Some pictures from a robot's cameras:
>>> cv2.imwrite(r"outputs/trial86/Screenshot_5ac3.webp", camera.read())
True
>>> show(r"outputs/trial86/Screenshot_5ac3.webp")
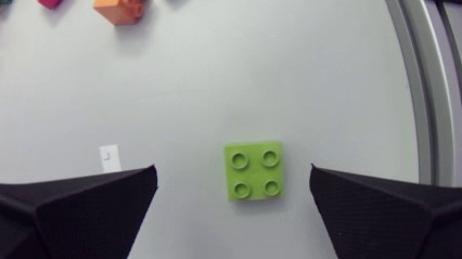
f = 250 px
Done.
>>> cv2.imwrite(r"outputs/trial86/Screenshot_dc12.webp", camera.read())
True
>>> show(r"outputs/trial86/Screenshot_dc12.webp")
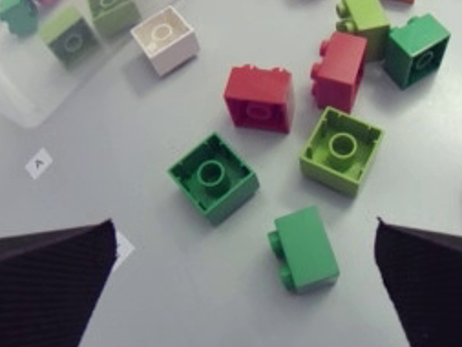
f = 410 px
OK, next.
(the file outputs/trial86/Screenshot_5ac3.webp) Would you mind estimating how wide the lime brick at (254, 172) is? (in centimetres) around 3.1 cm
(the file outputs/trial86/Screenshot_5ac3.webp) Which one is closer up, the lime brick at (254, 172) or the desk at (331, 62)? the lime brick
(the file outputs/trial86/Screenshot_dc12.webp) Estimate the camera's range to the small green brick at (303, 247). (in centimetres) around 16.4 cm
